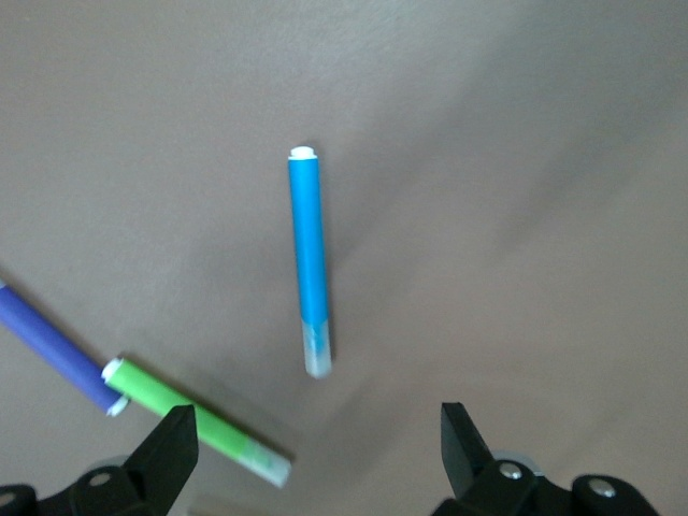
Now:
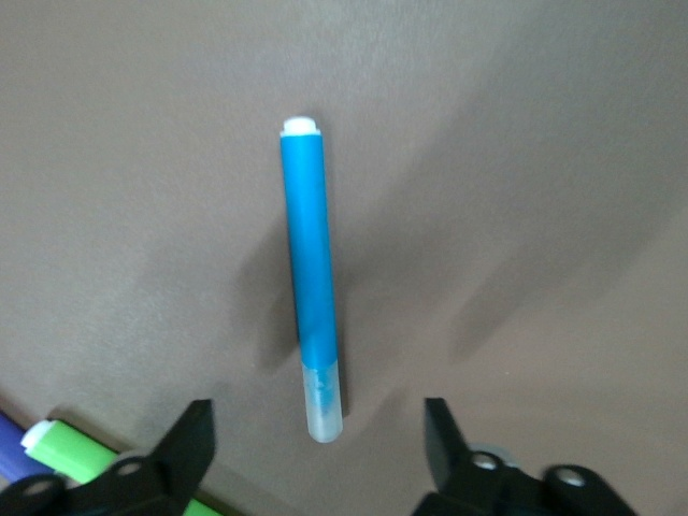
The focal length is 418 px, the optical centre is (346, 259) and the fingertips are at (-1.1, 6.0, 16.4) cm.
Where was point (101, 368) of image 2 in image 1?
[156, 323]
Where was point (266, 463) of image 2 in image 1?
[274, 394]
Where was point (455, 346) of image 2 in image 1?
[422, 317]
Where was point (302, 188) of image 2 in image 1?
[303, 197]
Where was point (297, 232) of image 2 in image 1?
[299, 230]
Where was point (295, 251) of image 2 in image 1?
[298, 244]
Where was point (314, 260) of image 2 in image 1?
[311, 250]
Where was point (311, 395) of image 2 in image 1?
[308, 343]
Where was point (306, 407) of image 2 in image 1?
[305, 352]
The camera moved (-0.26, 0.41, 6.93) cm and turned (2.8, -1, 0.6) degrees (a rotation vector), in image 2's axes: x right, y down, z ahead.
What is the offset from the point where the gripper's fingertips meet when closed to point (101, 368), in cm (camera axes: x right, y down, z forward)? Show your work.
Same point in image 1: (156, 323)
Lens distortion: small
Corrected for the turn = (156, 323) rotated by (-2.8, 1, -0.6) degrees = (164, 345)
Parallax in x = 164 - 101 = 63 px
Pixels from centre = 164 - 346 = -182 px
Depth = (focal length · move right - pixels from centre · move ahead) / parallax = (418 · (-0.26) - (-182) · 6.93) / 63 = (-108.68 - (-1261.26)) / 63 = 1152.58 / 63 = 18.3 cm
Right of the camera ≈ -10.9 cm
Down from the camera ≈ 4.8 cm
Offset = (right, down, depth) - fingertips = (-10.9, 4.8, 18.3) - (-1.1, 6.0, 16.4) = (-9.8, -1.2, 1.9) cm
Between the fingers? no
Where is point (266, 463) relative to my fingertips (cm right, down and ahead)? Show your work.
Same point in image 1: (274, 394)
Lens distortion: small
Corrected for the turn = (274, 394) rotated by (-2.8, 1, -0.6) degrees = (282, 417)
Parallax in y = 417 - 463 = -46 px
Pixels from centre = 417 - 259 = 158 px
Depth = (focal length · move down - pixels from centre · move ahead) / parallax = (418 · 0.41 - 158 · 6.93) / (-46) = (171.38 - 1094.94) / (-46) = -923.56 / (-46) = 20.1 cm
Right of the camera ≈ -3.9 cm
Down from the camera ≈ 9.9 cm
Offset = (right, down, depth) - fingertips = (-3.9, 9.9, 20.1) - (-1.1, 6.0, 16.4) = (-2.8, 3.9, 3.7) cm
Between the fingers? no
